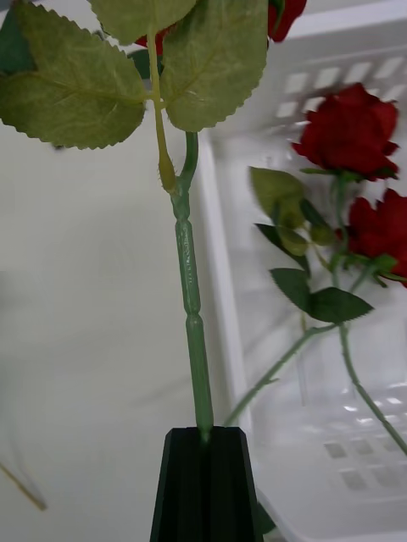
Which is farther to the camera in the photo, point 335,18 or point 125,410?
point 125,410

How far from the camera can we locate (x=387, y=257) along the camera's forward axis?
0.270 metres

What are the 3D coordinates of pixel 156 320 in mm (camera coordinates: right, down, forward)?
(-44, 50, 347)

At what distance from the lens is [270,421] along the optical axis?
1.099 feet

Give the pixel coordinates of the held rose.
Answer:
(191, 296)

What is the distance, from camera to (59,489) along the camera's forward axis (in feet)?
1.156

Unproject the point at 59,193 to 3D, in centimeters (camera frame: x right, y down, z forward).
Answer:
(-14.6, -8.3, 34.8)

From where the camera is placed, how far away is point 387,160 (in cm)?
26.6

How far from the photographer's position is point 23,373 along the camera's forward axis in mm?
352

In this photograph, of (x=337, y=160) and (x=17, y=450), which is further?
(x=17, y=450)

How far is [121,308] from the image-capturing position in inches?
13.70

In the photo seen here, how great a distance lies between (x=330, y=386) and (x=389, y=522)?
115 mm

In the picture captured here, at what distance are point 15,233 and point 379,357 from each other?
15.55 inches

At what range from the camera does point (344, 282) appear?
32.8 cm

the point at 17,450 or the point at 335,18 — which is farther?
the point at 17,450

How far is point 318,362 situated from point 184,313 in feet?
0.470

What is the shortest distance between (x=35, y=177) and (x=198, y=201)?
17.5 cm

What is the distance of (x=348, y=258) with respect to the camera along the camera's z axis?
30.9 cm
